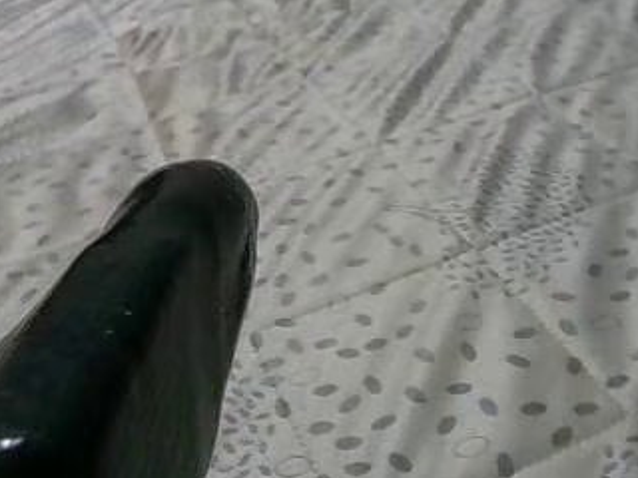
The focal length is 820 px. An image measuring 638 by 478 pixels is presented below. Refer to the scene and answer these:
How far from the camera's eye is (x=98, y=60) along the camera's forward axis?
0.577 meters

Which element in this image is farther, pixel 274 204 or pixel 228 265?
pixel 274 204

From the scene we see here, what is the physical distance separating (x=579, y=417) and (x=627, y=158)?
0.531ft

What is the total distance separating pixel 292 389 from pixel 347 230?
3.65 inches

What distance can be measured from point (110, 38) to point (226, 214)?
0.549 meters

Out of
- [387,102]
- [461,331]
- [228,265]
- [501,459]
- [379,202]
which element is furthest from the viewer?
[387,102]

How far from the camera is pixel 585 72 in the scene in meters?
0.449

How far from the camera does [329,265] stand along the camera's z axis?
34.8 cm

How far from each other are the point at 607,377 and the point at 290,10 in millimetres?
407

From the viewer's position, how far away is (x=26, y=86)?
556 mm

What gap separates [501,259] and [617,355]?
0.068m

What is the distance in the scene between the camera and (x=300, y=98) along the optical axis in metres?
0.479

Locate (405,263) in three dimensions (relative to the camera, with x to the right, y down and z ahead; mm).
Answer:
(37, 10, 340)

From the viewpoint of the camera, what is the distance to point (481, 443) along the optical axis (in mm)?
263

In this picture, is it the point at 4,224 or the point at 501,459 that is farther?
the point at 4,224

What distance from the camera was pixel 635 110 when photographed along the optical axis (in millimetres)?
409

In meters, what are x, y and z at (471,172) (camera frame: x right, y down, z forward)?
(0.074, -0.032, 0.387)

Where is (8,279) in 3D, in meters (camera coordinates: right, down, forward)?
(-0.134, 0.017, 0.381)

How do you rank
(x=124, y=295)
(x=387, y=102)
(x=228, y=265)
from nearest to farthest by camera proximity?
1. (x=124, y=295)
2. (x=228, y=265)
3. (x=387, y=102)

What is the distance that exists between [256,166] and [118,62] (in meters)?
0.196

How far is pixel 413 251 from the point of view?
1.134 feet

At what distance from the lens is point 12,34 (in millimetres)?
643

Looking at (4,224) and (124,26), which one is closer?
(4,224)
